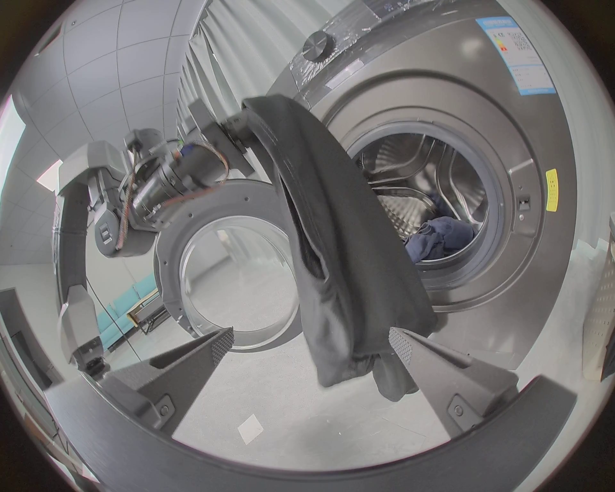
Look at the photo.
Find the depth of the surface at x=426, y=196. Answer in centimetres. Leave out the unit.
44.3
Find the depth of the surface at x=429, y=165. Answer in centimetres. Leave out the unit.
38.5
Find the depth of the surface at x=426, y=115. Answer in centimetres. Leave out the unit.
15.9
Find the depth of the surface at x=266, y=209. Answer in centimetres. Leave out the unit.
35.2
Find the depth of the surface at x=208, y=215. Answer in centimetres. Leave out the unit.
31.8
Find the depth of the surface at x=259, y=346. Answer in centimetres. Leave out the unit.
34.9
